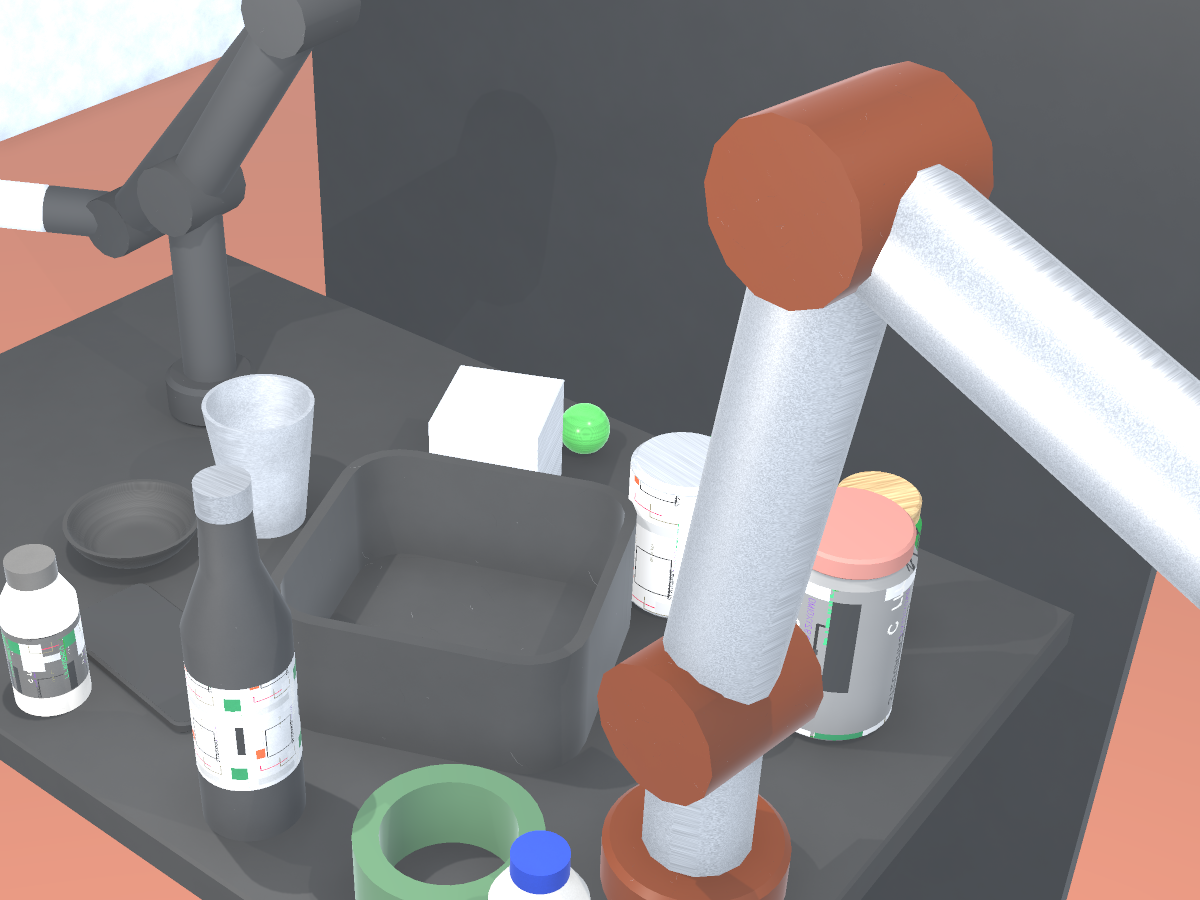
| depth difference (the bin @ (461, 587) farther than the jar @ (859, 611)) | 17.5 cm |
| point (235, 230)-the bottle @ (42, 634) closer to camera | the bottle @ (42, 634) |
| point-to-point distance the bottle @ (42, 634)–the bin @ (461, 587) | 28.5 cm |
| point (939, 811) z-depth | 154.0 cm |
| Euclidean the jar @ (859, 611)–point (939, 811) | 61.1 cm |
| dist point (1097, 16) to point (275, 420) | 63.7 cm |
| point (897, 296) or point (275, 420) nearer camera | point (897, 296) |
